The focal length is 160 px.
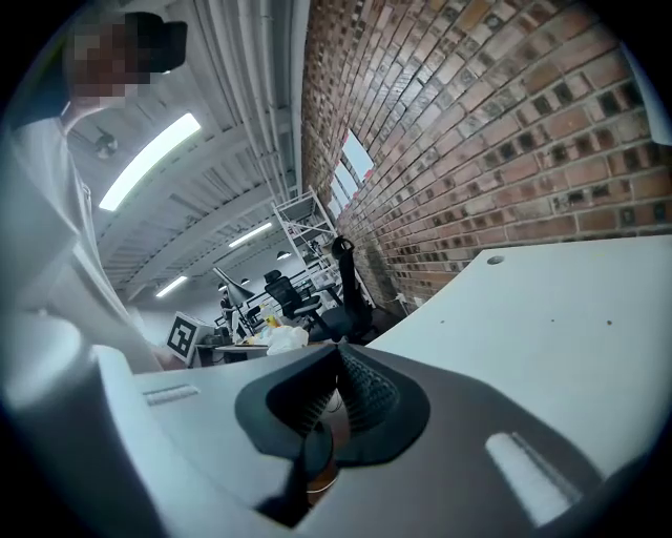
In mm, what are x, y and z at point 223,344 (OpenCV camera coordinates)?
(-196, 132, 220)

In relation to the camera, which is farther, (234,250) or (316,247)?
(234,250)

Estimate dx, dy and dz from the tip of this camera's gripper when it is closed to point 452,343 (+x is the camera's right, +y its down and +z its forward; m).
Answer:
(0.228, 0.095, 0.145)

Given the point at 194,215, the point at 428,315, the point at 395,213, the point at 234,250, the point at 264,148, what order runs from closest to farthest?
the point at 428,315
the point at 395,213
the point at 264,148
the point at 194,215
the point at 234,250

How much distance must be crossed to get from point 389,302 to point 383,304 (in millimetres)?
204

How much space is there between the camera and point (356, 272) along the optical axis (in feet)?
7.32

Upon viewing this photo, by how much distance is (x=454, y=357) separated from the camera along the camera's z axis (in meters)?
0.22

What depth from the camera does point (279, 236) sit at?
14.373 feet

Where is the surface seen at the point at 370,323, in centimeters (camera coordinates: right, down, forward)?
(27.6, 48.2, 130.2)

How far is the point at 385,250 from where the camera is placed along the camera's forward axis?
1.25 m

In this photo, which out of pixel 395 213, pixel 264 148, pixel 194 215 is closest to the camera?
pixel 395 213

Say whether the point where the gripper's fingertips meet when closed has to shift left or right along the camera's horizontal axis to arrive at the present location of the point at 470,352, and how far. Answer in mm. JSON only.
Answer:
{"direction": "right", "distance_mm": 237}

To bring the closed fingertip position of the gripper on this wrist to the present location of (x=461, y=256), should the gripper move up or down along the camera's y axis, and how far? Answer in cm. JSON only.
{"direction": "up", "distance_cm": 9.9}

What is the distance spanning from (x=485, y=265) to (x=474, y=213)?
208mm

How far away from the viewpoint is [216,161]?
145.0 cm

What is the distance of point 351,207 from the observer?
1.41 meters

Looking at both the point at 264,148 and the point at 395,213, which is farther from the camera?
the point at 264,148

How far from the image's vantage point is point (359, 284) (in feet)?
4.61

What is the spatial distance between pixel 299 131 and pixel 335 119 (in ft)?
3.04

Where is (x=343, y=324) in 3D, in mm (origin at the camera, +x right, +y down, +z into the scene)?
(49, 470, 1257)

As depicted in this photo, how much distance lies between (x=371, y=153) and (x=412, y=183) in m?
0.33

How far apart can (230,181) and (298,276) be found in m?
2.90

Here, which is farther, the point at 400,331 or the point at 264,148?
the point at 264,148

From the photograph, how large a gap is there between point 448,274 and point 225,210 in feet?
12.80

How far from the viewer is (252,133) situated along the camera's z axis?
1.31 m

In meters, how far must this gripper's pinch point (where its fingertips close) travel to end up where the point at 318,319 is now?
1.19

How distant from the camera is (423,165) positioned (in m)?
0.56
